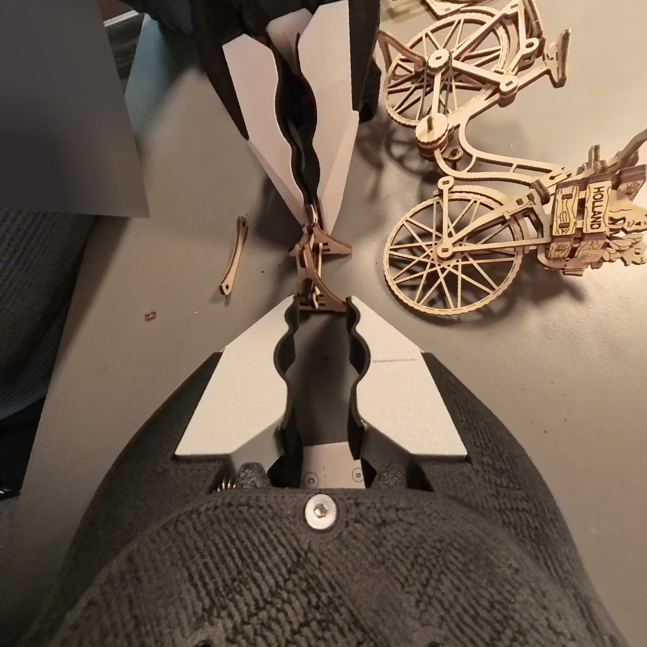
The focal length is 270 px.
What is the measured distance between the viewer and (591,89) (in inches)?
6.61

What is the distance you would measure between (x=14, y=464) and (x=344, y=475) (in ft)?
1.22

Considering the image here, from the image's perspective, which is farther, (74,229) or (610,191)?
(74,229)

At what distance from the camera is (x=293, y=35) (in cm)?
14.2

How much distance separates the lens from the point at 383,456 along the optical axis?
0.07m

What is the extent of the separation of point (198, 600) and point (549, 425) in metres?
0.14

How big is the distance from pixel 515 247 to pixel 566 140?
0.10 meters

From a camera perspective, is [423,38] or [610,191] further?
[423,38]

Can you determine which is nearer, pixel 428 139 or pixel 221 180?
pixel 428 139

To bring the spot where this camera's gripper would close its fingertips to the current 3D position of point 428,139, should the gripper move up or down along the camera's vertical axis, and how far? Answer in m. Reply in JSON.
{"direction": "up", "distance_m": 0.086}

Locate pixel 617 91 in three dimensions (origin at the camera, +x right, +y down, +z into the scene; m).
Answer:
(0.177, -0.140, 0.164)

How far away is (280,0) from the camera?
126mm

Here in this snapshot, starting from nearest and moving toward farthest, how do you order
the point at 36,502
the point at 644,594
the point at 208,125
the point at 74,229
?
the point at 644,594 → the point at 36,502 → the point at 74,229 → the point at 208,125

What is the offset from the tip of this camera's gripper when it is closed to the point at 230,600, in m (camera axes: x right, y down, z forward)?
(-0.013, 0.055, -0.113)

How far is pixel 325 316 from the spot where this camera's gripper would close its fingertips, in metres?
0.01

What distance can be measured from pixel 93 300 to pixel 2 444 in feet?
0.72

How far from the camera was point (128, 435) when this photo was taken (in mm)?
159

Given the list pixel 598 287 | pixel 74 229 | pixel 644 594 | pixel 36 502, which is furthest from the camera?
pixel 74 229

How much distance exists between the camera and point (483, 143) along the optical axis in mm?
172

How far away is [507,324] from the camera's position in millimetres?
136

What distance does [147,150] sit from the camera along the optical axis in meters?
0.24

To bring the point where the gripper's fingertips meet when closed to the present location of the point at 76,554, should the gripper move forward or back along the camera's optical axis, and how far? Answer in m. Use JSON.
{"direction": "back", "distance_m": 0.105}

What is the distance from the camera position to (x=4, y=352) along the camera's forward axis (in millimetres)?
180

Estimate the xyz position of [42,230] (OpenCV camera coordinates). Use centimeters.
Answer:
(-18.4, -6.1, 17.8)

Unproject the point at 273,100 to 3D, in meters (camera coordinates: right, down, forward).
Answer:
(-0.026, -0.115, 0.139)

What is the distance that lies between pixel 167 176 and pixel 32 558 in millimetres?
263

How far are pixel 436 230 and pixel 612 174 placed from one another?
0.231 ft
